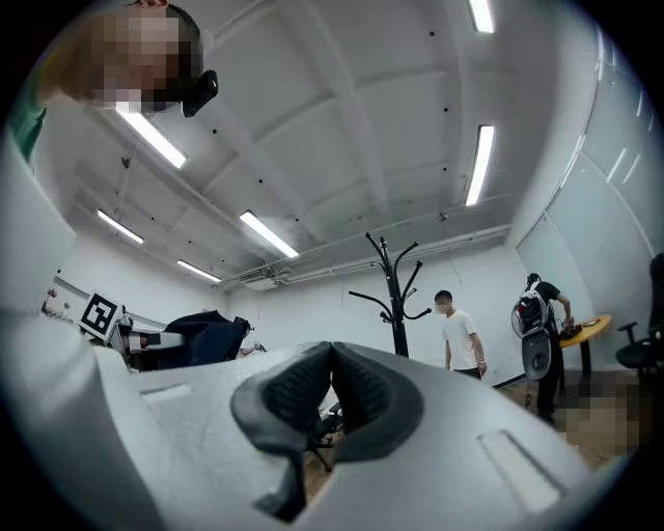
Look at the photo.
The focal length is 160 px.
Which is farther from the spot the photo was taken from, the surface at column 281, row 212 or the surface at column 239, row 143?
the surface at column 281, row 212
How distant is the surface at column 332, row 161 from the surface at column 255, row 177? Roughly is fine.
1.3 meters
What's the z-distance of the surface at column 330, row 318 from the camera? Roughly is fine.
3.4 meters
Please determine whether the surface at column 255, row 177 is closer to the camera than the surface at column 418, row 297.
yes
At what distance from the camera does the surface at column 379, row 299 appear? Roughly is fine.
3.2 meters
